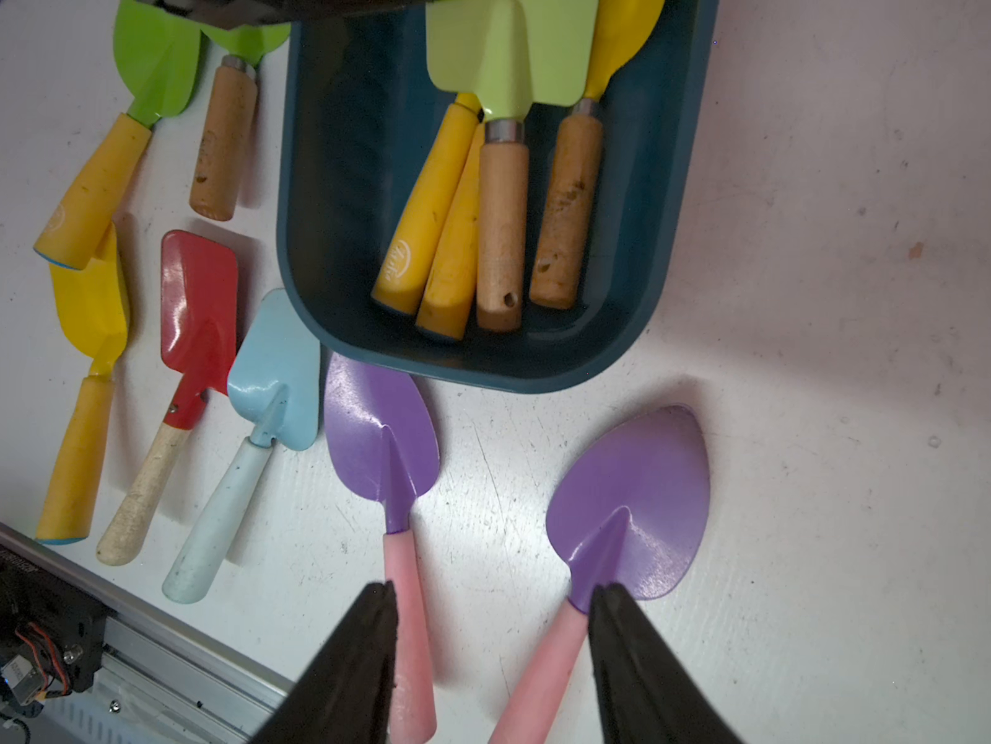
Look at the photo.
Need to align with the lime shovel at x=157, y=39: what's my horizontal and vertical correction (metres)? Round it. Answer in JSON. Use signs: + is right and up.
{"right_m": -0.23, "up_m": 0.15}
Which way is the purple shovel at x=627, y=513, left or right of the gripper jaws? Answer in JSON.
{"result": "right"}
By how much should the gripper move forward to bring its tips level with the purple-bladed shovel at x=383, y=447 (metres)? Round it. Answer in JSON.
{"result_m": 0.14}
Does the TCP fall short of the purple shovel at x=627, y=513 after 0.053 metres along its heading? Answer in JSON.
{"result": true}
How far in front of the end effector tip, along its axis, is the lime shovel at x=157, y=39 (metres)? Round it. Answer in JSON.
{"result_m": 0.26}
